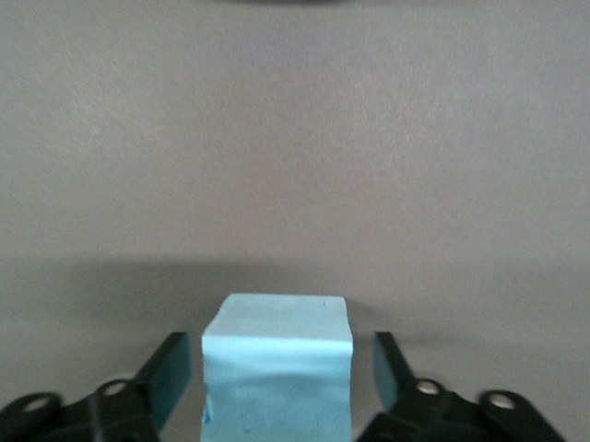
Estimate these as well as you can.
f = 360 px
Operator: What depth does the camera see the surface at 31,318 at in inches?
Robot: 7.7
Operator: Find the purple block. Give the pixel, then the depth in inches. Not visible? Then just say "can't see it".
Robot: can't see it
Operator: Give me the depth of the surface at 100,96. Answer in inches.
Robot: 7.3
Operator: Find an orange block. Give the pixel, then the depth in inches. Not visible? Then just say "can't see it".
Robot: can't see it
Operator: Where in the image do you see a blue block, and how far from the camera (in inches)? Not visible? Then just say "can't see it".
Robot: 277,368, 5.3 inches
